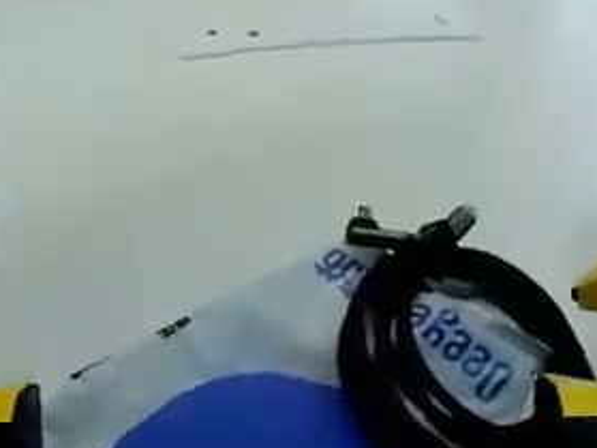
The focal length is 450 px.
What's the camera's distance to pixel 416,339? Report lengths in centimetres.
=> 14.6cm.
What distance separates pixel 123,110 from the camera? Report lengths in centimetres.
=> 26.5cm.
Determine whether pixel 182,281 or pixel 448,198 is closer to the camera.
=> Pixel 182,281.
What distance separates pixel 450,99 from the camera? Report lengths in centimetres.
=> 30.2cm.
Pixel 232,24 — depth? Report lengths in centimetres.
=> 36.1cm.
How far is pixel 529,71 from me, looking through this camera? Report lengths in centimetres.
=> 35.4cm.
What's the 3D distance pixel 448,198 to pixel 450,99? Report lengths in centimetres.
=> 10.7cm.
